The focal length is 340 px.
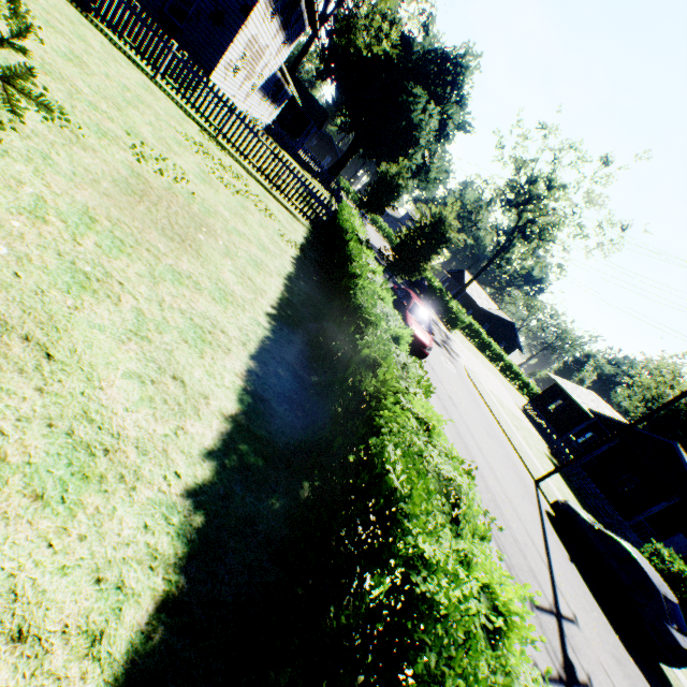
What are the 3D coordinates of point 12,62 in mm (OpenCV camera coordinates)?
(-6202, -5257, 6434)

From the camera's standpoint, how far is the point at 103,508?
8.75ft

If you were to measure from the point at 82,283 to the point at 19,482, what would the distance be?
2470 millimetres

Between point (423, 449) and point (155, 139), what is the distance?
10.7 meters

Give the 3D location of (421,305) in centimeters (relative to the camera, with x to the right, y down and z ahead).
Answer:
(344, -169, 1520)

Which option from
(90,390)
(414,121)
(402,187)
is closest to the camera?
(90,390)

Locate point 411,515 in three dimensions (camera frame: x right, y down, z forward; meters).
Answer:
(0.53, 1.35, 2.68)

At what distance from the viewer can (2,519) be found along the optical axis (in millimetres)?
2219

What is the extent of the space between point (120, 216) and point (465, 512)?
6.43 m

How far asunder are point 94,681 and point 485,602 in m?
2.54

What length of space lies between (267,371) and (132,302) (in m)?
2.16

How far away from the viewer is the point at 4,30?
7.13m

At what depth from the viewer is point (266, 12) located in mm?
17938

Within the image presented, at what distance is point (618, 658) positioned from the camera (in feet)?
27.5

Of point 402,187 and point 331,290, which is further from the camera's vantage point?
point 402,187

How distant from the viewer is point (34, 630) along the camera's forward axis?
2004mm

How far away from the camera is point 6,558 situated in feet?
6.94

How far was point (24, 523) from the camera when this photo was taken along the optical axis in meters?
2.28

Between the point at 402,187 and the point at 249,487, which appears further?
the point at 402,187

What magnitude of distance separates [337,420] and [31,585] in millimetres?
2954

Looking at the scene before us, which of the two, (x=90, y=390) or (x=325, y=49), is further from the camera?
(x=325, y=49)

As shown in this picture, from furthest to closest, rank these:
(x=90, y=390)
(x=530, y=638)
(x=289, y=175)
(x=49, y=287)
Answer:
(x=289, y=175), (x=49, y=287), (x=90, y=390), (x=530, y=638)

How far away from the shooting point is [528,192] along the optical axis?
38594mm
